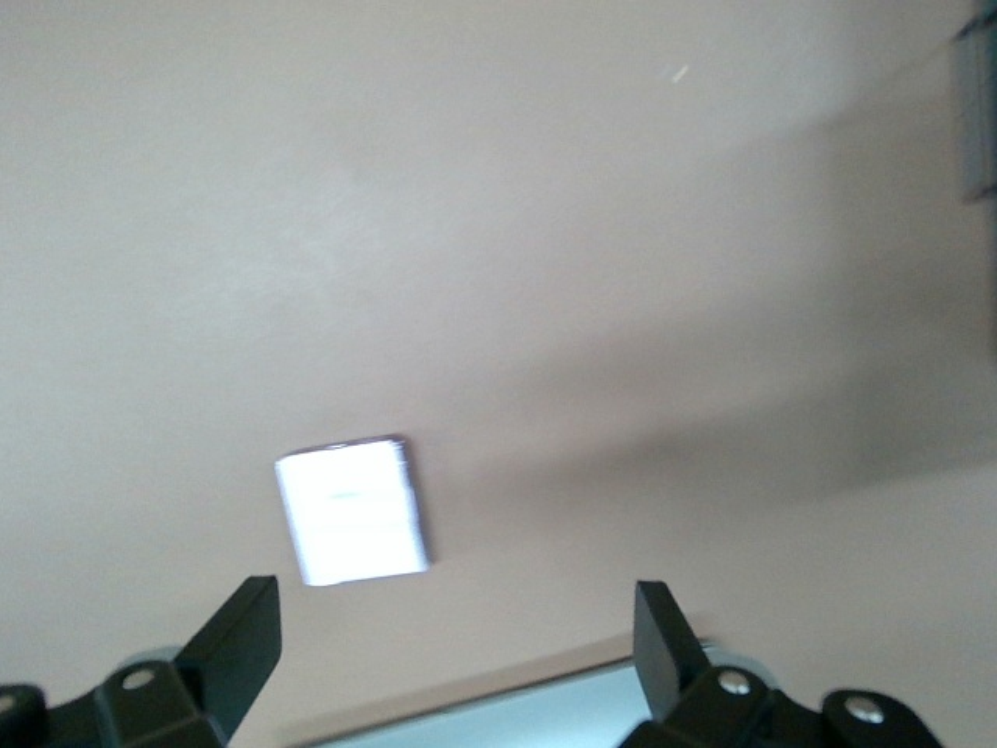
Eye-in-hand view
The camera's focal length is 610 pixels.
Before I do anything, I need to know how wide the phone at (352, 510) is. In meters, please. Use a full sentence.
The estimated width of the phone at (352, 510) is 0.082 meters.
In this picture, how far from the camera is the phone at (352, 510) (meters)? Use a full sentence.
The range from the camera to the phone at (352, 510) is 0.374 meters.
